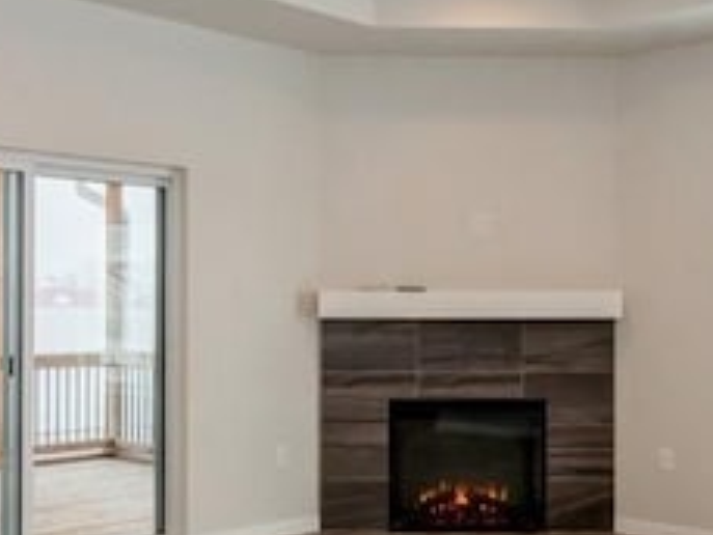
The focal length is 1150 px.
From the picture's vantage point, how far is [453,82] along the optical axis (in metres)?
6.71

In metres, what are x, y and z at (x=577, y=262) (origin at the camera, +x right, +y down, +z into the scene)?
(1.29, -0.02, 6.69)

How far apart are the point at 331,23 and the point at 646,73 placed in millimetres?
1904

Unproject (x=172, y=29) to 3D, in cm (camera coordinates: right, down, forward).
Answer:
(-95, -123, 594)

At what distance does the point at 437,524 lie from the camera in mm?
6660

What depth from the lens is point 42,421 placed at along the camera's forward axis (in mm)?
5514

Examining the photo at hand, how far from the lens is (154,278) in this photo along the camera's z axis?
20.0ft

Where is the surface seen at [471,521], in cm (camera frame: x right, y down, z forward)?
(67, 149, 668)

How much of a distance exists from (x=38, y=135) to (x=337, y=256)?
199 cm

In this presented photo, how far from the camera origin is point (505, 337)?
21.8 feet

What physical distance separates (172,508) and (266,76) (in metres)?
2.42

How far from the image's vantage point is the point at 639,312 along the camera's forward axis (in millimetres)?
6589

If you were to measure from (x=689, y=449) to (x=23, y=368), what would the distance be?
3.60m

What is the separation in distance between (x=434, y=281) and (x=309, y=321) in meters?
0.76

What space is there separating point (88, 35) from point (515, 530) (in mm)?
3592

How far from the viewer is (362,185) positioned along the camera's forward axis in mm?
6691

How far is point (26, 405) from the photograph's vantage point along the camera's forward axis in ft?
17.7

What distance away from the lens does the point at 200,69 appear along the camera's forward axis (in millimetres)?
6090
